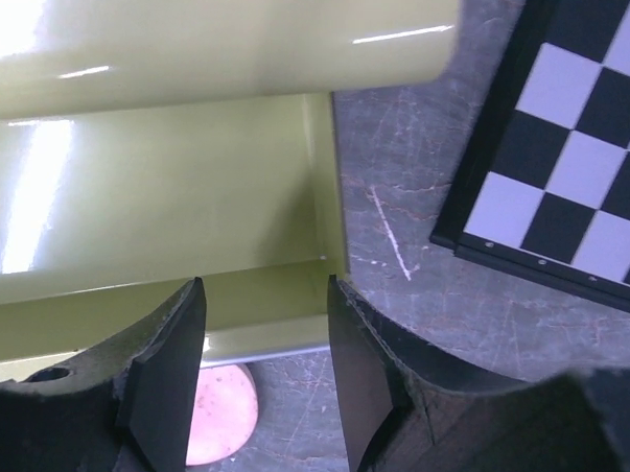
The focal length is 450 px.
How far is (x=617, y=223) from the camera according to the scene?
28.0 centimetres

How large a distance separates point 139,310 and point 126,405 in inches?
5.16

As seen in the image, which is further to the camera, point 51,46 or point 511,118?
point 511,118

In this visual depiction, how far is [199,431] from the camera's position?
29.7cm

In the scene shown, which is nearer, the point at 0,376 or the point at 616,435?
the point at 616,435

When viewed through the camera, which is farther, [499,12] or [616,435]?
[499,12]

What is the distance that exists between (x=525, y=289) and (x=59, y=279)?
29.0 centimetres

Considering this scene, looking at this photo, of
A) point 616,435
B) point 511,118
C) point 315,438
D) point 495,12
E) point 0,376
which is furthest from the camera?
point 315,438

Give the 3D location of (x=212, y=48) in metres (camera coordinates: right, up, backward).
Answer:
(-0.022, 0.040, -0.094)

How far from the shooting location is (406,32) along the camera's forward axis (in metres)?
0.099

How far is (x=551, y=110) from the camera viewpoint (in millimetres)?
258

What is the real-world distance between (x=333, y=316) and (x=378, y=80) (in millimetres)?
68

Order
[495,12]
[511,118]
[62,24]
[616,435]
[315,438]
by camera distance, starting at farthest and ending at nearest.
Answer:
[315,438], [495,12], [511,118], [62,24], [616,435]

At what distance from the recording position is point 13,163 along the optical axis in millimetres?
180

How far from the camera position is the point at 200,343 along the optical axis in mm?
129

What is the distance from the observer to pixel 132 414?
6.7 centimetres

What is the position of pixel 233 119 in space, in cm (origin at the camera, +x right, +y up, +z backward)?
(-3.4, 4.9, -18.7)

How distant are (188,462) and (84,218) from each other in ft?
0.647

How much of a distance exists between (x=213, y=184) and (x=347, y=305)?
102 millimetres

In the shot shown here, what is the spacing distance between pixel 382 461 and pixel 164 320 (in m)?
0.055

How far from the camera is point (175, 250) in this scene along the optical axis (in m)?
0.201

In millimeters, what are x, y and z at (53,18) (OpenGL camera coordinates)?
(-53, 44, -86)

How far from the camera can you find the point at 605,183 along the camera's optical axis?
273 millimetres
